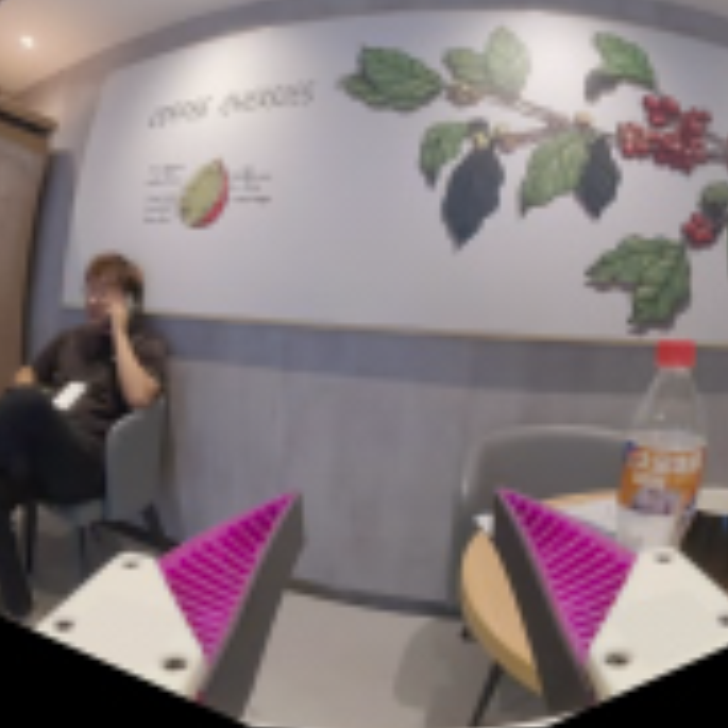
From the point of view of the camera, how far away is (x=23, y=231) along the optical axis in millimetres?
1687

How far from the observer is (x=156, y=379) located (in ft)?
5.065

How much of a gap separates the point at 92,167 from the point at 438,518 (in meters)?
2.086

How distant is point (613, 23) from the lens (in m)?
1.205

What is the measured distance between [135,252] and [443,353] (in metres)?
1.273

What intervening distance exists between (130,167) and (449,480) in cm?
178.5

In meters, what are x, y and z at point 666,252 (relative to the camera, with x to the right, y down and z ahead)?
(0.973, -0.343, 1.238)

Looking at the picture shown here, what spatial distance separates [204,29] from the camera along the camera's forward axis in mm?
1607

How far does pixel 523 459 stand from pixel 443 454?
314 mm

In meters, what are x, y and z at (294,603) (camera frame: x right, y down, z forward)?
(-0.276, 0.919, 1.600)

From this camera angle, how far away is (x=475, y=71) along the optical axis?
52.88 inches

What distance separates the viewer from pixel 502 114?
133.3 centimetres

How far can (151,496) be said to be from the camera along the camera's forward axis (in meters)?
1.518

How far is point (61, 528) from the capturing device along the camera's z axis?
1736mm

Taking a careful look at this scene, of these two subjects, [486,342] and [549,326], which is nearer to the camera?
[549,326]

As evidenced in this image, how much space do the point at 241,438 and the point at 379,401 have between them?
54.5cm

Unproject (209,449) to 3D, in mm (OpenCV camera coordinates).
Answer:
(-596, 334, 1712)

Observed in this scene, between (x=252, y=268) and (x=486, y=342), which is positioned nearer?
(x=486, y=342)

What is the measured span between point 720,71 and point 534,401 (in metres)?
1.520

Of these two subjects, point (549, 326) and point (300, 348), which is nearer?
point (549, 326)

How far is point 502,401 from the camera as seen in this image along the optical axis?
1.445 meters
